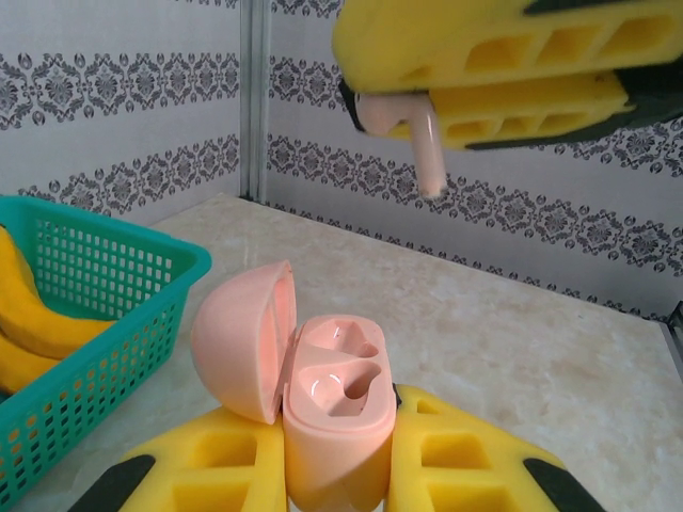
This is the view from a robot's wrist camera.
For this image, determine the depth of the pink charging case located at column 333, row 421. Use a full sentence.
=> The pink charging case located at column 333, row 421 is at a depth of 6.8 cm.
is the pinkish earbud located at column 425, row 144 nearer to camera compared to point column 179, row 53
Yes or no?
=> yes
i need the depth for point column 33, row 352
Use a full sentence.
=> The z-distance from the camera to point column 33, row 352 is 33.2 cm.
What's the range from the camera to point column 209, row 193? Use a full sentence.
=> The estimated depth of point column 209, row 193 from the camera is 74.3 cm.
What's the camera's distance to point column 15, row 169? Use a full sentence.
=> The range from the camera to point column 15, row 169 is 44.2 cm.
